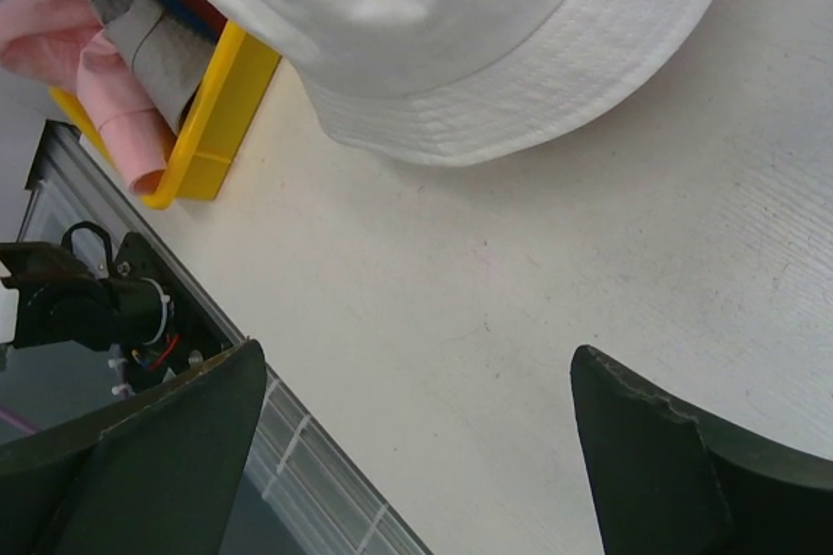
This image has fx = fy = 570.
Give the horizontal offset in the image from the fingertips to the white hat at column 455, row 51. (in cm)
right by 1.1 cm
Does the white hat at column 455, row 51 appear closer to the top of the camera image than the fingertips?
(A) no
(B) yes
B
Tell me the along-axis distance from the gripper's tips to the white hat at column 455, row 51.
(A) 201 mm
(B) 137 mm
B
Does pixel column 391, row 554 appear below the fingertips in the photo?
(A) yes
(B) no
A
